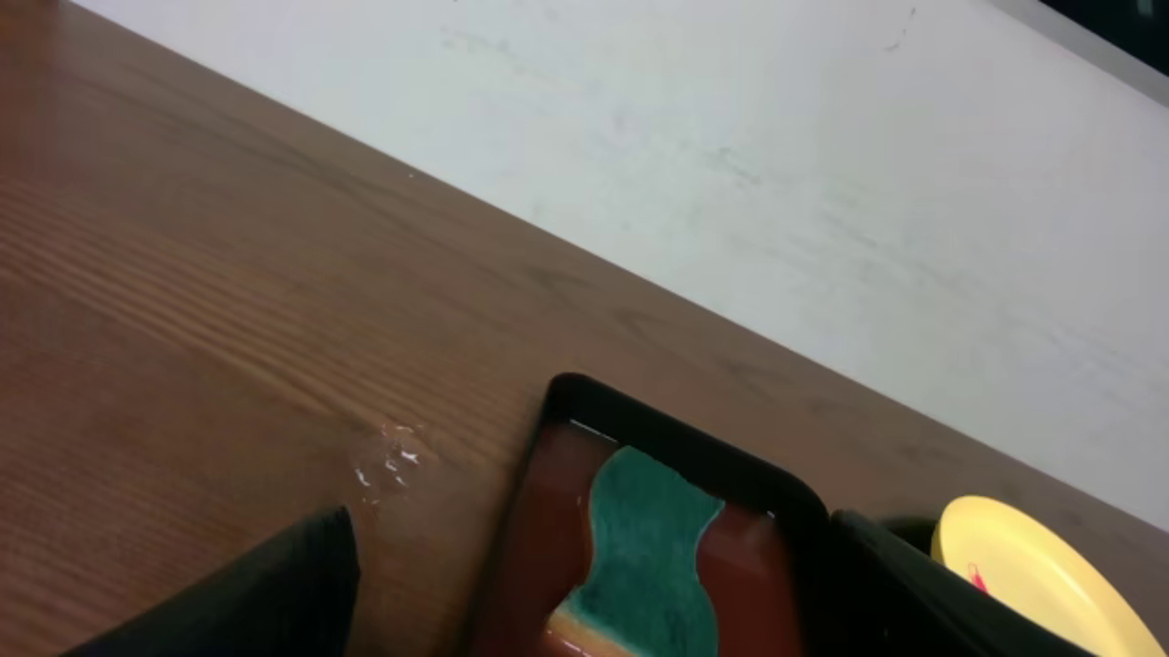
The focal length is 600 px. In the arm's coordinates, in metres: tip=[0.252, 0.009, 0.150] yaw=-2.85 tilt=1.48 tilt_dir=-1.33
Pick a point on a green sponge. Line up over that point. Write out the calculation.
Green sponge: at (640, 612)
Spot straight below the gripper: below the picture
Gap right in the picture ≈ 0.096 m
Gap up in the picture ≈ 0.097 m
Picture right, in the arm's axes = (cos(yaw), sin(yaw)) = (cos(-2.85), sin(-2.85)) = (-0.958, -0.287)
Picture up, in the arm's axes = (-sin(yaw), cos(yaw)) = (0.287, -0.958)
Move = gap right × picture right + gap up × picture up = 0.096 × (-0.958, -0.287) + 0.097 × (0.287, -0.958) = (-0.064, -0.120) m
Goal = tip + move = (0.252, 0.009) + (-0.064, -0.120) = (0.188, -0.111) m
Distance to move = √((-0.064)² + (-0.120)²) = 0.136 m
Lined up before moving (within 0.02 m)? 0.136 ≥ 0.02, so no
